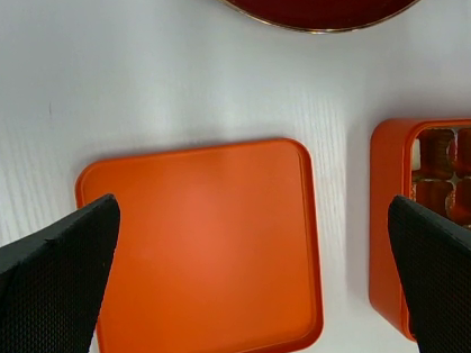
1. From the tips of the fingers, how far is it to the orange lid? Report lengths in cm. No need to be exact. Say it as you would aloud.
Twenty-four centimetres
